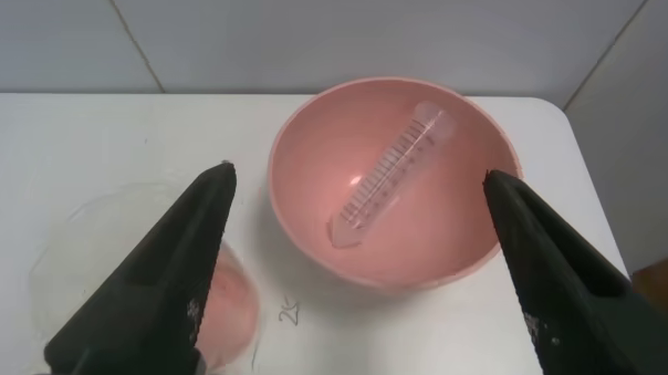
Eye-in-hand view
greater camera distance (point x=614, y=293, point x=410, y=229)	point x=410, y=229
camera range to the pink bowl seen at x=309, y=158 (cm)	25
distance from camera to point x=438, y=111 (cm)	25
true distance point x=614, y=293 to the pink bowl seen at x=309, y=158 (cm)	20
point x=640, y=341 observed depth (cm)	7
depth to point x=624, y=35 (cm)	29
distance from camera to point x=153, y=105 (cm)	35
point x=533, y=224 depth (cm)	10
